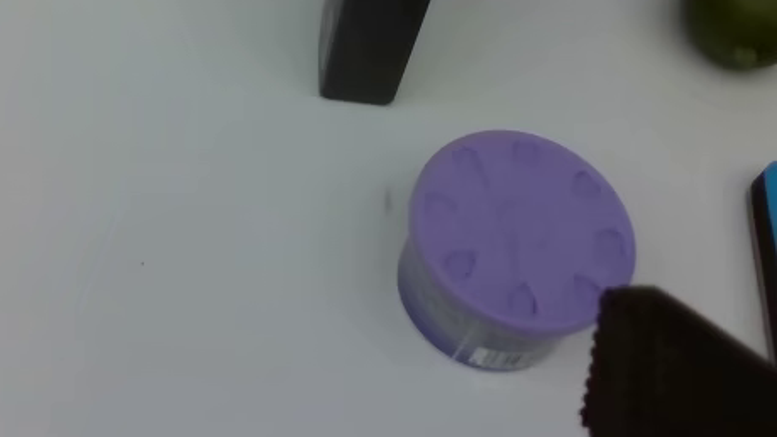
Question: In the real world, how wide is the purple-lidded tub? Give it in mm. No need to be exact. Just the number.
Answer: 84

